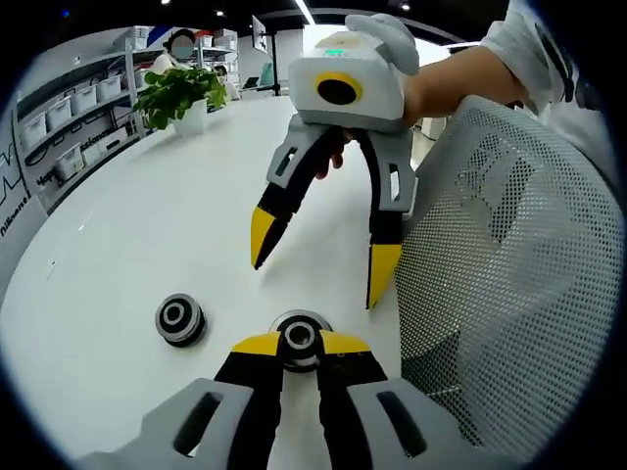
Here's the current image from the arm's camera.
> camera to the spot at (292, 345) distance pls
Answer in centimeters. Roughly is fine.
about 12 cm
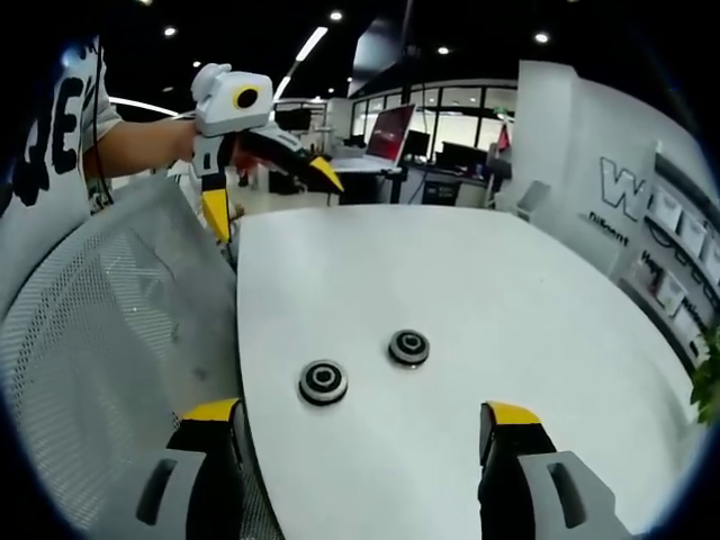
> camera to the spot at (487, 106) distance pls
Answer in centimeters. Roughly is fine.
about 226 cm
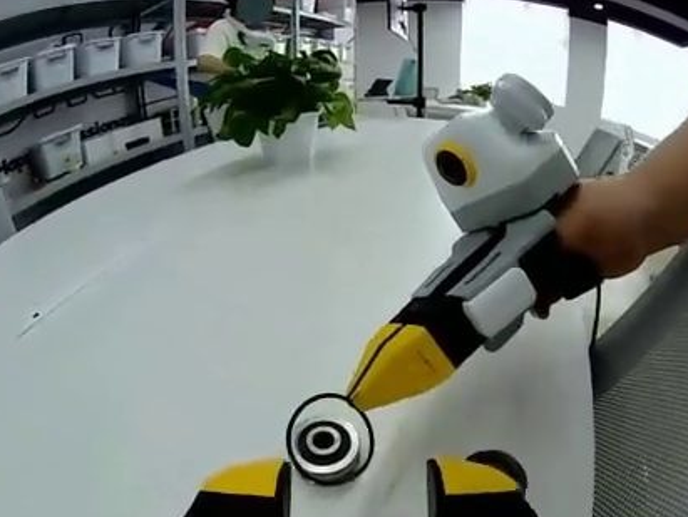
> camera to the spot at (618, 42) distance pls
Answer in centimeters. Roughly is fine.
about 306 cm
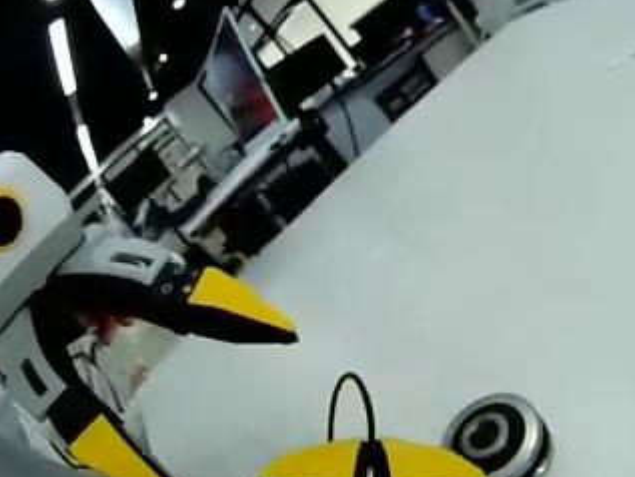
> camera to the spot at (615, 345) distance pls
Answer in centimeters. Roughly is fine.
about 14 cm
